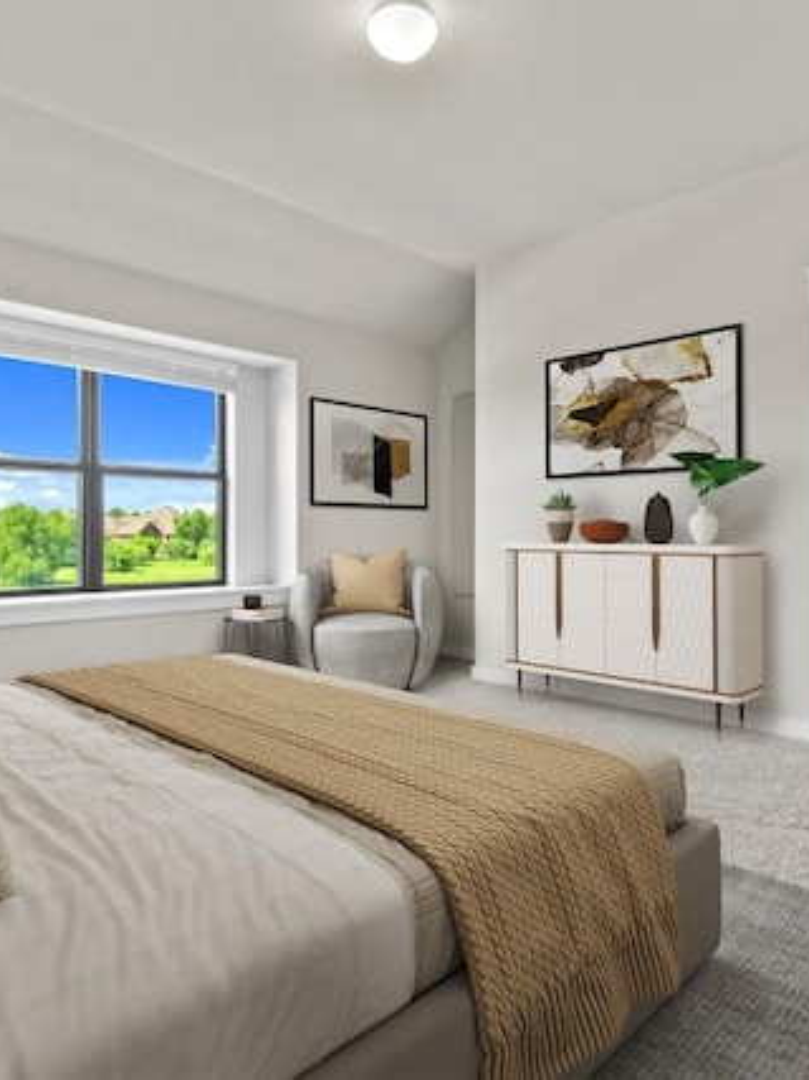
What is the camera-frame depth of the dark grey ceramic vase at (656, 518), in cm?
394.9
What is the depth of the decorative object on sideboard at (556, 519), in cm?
439.1
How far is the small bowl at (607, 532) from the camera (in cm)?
412.5
